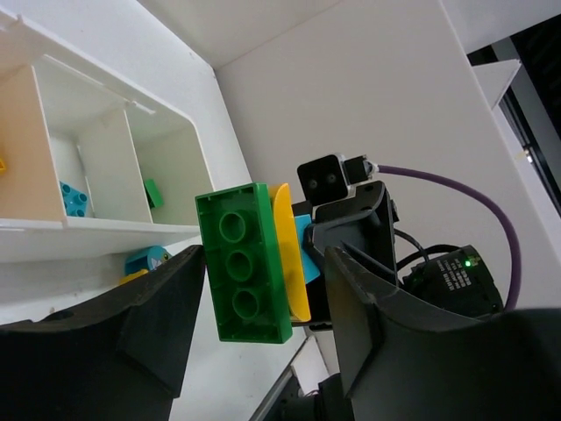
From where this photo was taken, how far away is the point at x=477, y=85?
approximately 0.718 m
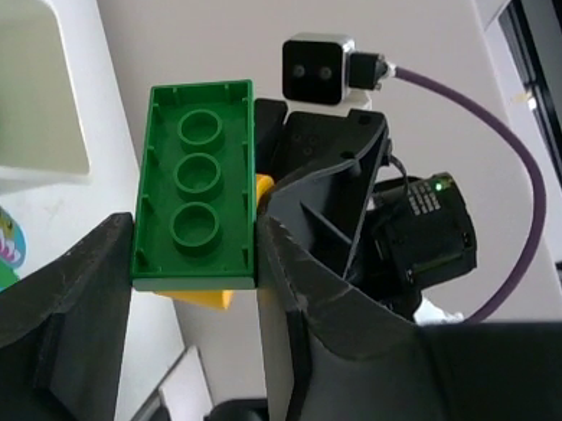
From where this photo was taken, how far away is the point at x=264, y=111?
approximately 0.338 m
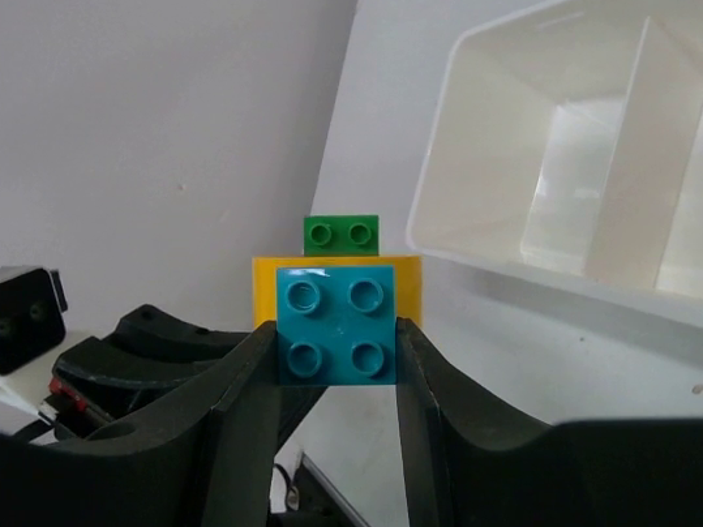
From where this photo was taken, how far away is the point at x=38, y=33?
approximately 0.608 m
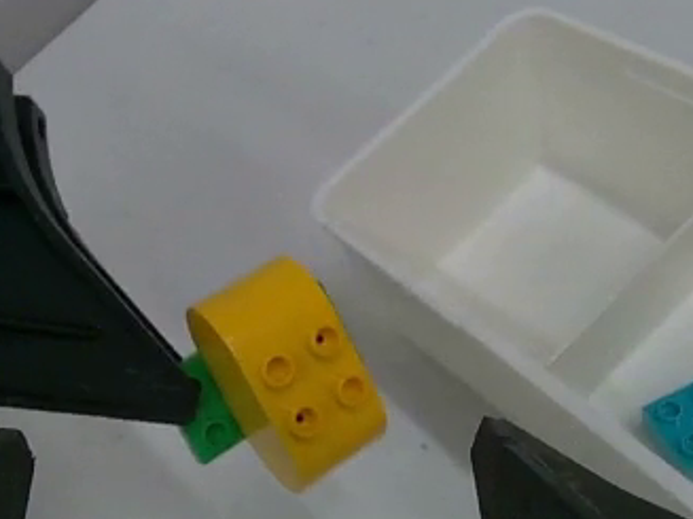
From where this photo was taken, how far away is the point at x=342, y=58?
approximately 0.547 m
